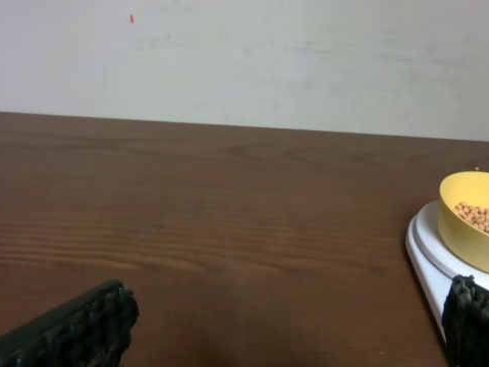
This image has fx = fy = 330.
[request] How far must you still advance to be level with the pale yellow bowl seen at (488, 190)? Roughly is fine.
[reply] Approximately 24 cm.
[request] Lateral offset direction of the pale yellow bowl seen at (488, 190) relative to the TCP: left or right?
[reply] Right.
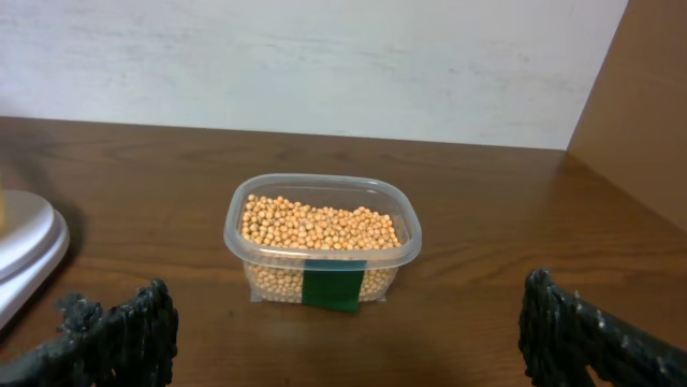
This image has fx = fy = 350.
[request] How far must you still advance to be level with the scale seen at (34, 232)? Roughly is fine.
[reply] Approximately 18 cm.
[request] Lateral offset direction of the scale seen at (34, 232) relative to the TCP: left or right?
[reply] Left.
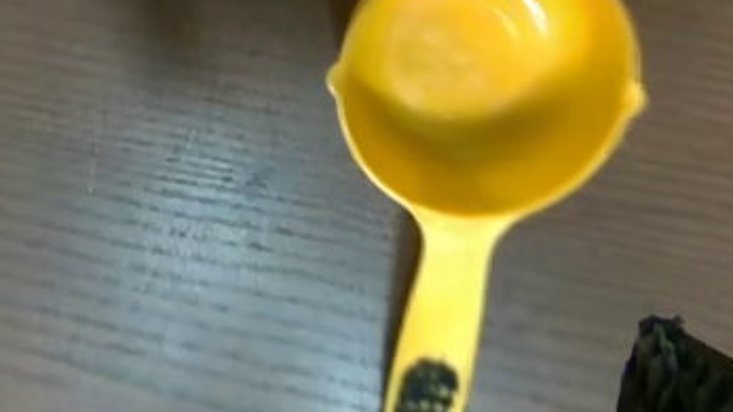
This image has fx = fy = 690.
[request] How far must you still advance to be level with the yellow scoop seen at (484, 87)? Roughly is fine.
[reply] Approximately 9 cm.
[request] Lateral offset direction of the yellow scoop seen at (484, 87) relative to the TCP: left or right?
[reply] Right.
